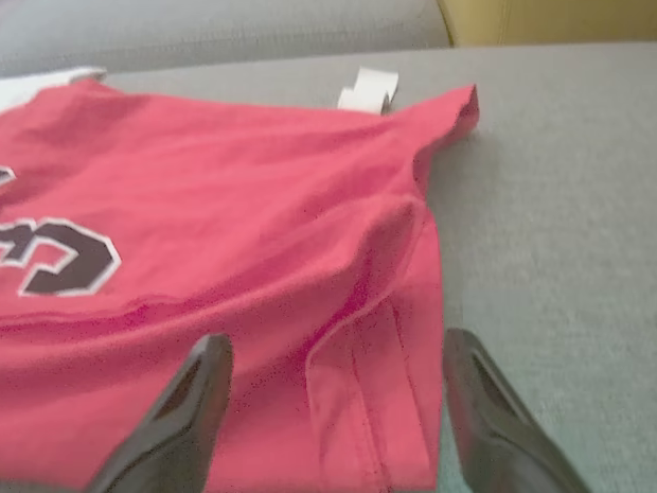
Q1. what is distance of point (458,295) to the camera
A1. 7.9 in

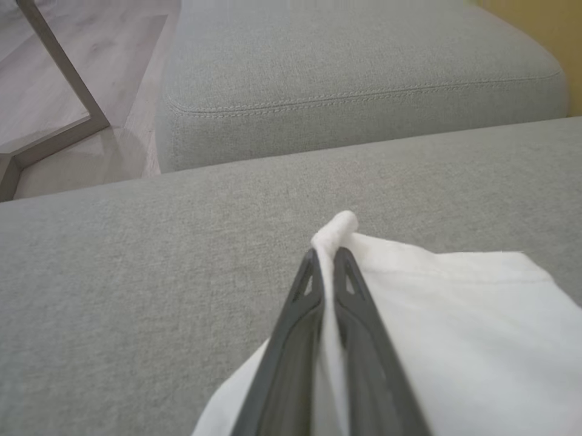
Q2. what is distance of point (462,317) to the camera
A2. 3.9 in

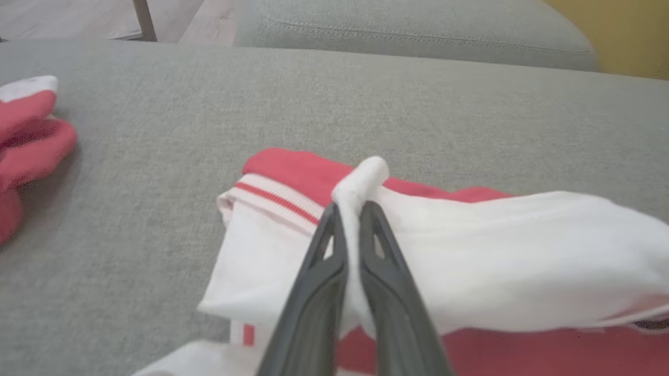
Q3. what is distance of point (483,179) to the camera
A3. 7.3 in

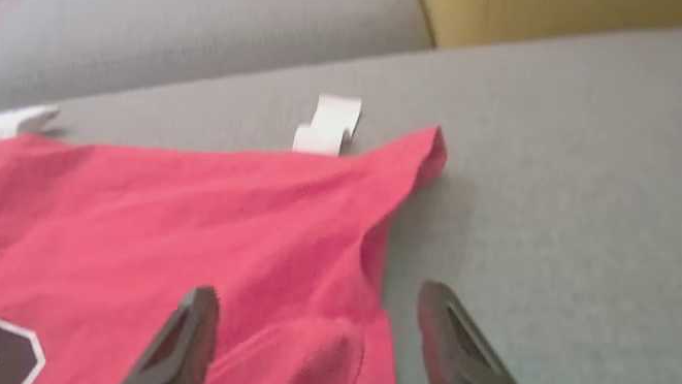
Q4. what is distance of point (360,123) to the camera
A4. 11.7 in

